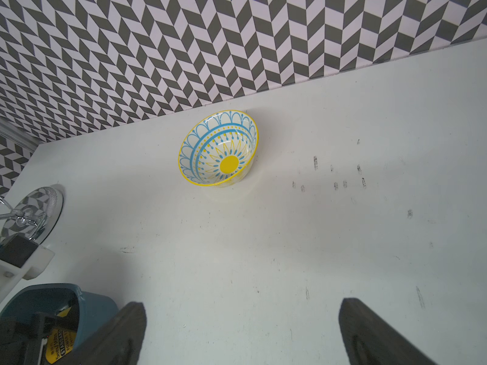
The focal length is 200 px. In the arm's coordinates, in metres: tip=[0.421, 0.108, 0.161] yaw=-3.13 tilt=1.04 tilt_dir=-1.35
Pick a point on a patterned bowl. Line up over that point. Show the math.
Patterned bowl: pixel (218, 146)
Spot straight below the gripper: (275, 314)
Error right in the image ≈ -0.062 m
Error up in the image ≈ 0.224 m
Image right, in the arm's axes = (cos(yaw), sin(yaw)) = (cos(-3.13), sin(-3.13)) = (-1.000, -0.012)
Image up, in the arm's axes = (-sin(yaw), cos(yaw)) = (0.012, -1.000)
Move = error right × image right + error up × image up = -0.062 × (-1.000, -0.012) + 0.224 × (0.012, -1.000) = (0.065, -0.223) m
Target = tip + move = (0.421, 0.108) + (0.065, -0.223) = (0.486, -0.115) m
Distance to move = √(0.065² + (-0.223)²) = 0.232 m
Lined up before the move (within 0.02 m)? 0.232 ≥ 0.02, so no
